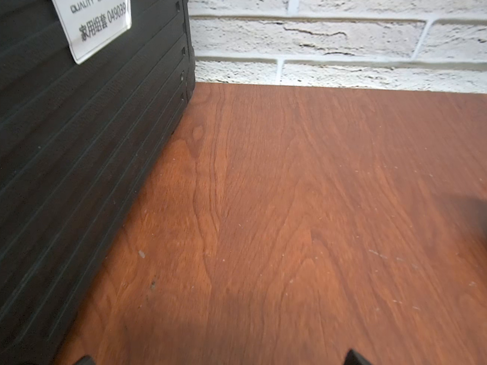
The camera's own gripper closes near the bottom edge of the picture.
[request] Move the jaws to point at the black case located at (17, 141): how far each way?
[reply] 82 millimeters left and 69 millimeters up, then it's aligned.
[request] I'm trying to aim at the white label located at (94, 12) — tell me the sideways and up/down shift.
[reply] 66 millimeters left and 120 millimeters up, roughly.
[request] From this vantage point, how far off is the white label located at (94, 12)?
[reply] It's roughly 130 millimeters from the lens.
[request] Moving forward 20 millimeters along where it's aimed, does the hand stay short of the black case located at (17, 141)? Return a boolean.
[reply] True
